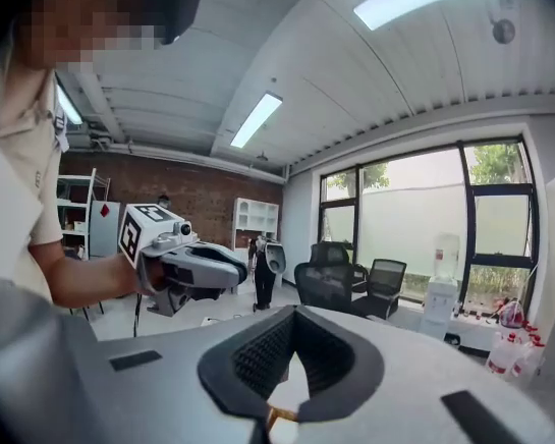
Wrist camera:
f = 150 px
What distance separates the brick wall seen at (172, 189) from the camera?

2.84 m

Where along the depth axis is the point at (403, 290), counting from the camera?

1.70 m

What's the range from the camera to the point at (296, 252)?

3.44 m

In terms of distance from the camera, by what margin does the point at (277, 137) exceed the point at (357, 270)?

0.41 m

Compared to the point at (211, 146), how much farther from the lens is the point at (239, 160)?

0.60 m

